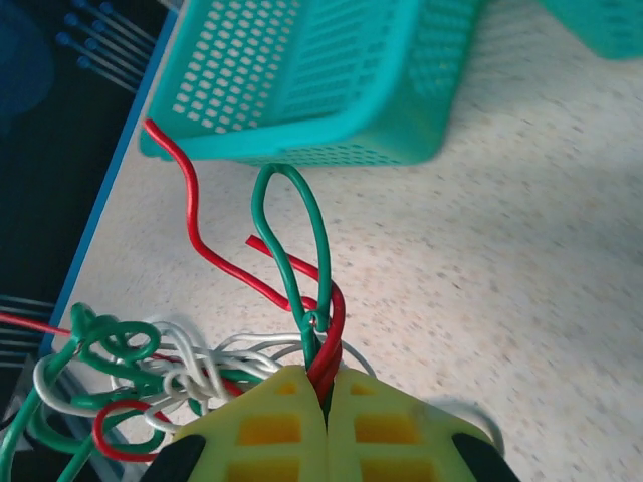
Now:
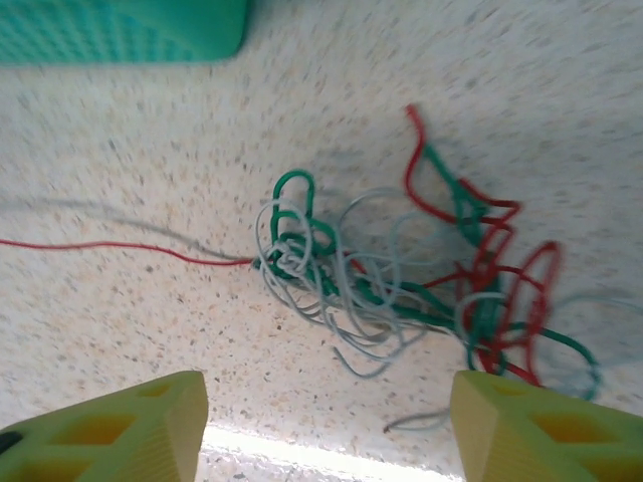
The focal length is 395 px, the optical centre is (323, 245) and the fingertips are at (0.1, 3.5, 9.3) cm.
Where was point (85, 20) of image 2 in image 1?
[327, 141]
